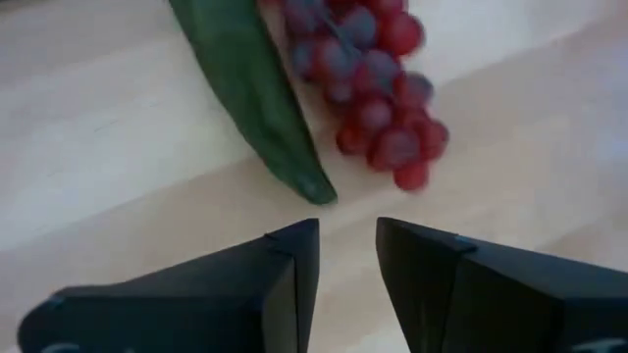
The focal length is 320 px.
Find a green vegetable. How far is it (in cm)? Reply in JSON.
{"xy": [223, 25], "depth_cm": 13.5}
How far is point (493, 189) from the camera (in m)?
0.226
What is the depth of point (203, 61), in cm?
14.3
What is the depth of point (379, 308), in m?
0.212
